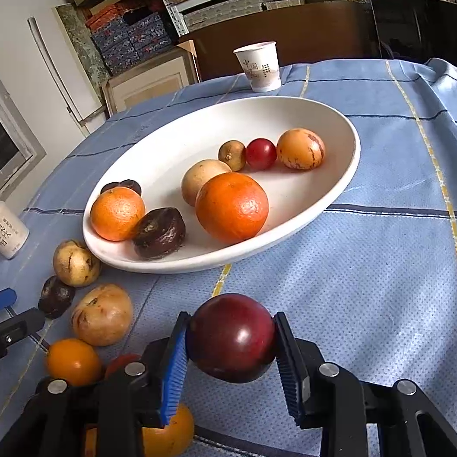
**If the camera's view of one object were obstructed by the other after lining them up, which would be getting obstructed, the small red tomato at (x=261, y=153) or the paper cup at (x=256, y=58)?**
The paper cup.

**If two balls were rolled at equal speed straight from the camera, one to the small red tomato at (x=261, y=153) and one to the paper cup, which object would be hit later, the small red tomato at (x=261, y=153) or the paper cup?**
The paper cup.

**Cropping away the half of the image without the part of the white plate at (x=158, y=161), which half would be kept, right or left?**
Left.

